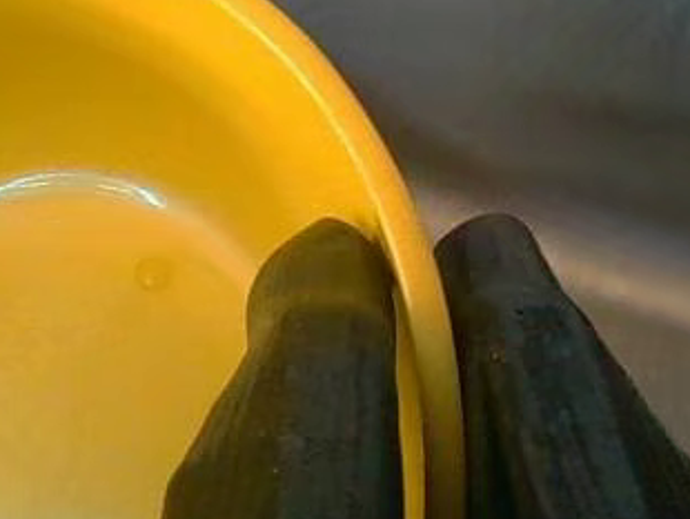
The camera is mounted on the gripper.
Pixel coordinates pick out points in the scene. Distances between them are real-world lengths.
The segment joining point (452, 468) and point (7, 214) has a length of 4 inches.
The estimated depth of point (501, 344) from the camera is 3 inches.
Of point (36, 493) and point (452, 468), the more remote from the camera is point (36, 493).
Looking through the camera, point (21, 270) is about 5 inches away.
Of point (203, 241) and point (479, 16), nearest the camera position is point (203, 241).
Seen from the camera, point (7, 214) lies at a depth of 5 inches.
